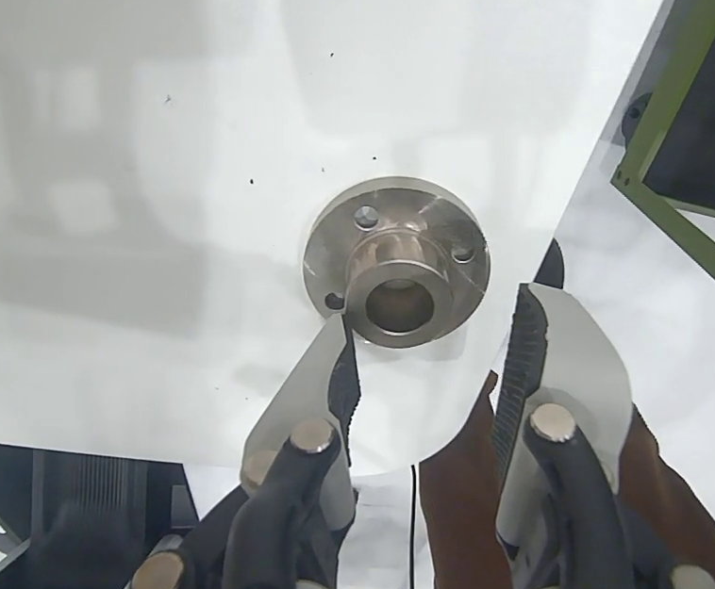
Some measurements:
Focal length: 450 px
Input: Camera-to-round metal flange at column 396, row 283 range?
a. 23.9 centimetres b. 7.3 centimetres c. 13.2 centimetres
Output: c
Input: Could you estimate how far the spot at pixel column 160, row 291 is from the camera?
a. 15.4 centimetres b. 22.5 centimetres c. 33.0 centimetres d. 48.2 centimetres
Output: a
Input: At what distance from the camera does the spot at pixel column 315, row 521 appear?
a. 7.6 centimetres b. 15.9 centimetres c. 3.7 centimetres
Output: a
